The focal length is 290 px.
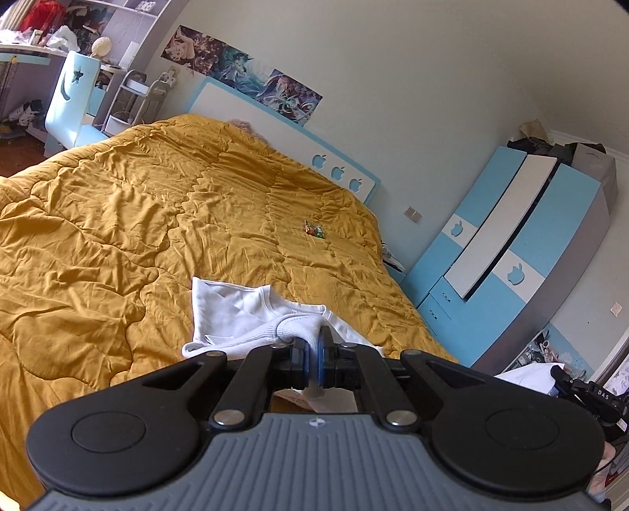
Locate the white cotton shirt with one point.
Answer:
[236, 315]

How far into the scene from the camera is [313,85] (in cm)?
187.0

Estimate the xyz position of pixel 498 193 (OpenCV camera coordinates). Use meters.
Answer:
(1.577, -0.613, 2.157)

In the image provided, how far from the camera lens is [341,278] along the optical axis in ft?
3.520

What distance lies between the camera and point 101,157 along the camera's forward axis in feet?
2.253

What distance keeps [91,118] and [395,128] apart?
7.290 ft

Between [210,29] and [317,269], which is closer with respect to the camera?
[317,269]

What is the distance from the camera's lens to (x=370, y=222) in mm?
2063

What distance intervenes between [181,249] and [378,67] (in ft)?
6.837

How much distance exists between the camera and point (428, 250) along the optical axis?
2699 mm

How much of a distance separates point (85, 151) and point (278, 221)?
858 mm

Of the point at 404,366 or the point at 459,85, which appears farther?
the point at 459,85

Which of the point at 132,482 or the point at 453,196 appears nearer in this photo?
the point at 132,482

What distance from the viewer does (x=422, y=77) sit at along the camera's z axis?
6.341 feet

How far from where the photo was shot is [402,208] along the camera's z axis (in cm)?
246.9

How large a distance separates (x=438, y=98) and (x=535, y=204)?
117.2 cm

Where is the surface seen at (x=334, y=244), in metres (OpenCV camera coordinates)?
(0.092, -0.097, 1.498)

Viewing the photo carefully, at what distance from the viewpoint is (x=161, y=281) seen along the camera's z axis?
49.3 centimetres
